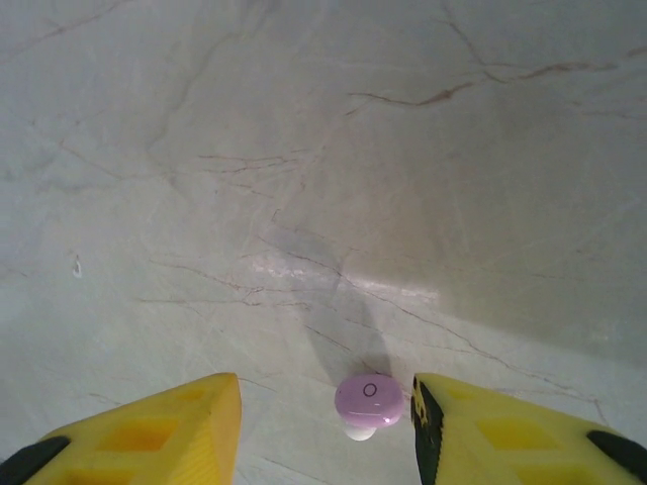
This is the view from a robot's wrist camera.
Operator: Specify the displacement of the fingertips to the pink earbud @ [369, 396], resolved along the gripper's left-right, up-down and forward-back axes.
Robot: 1.4cm right, 2.3cm down, 2.0cm forward.
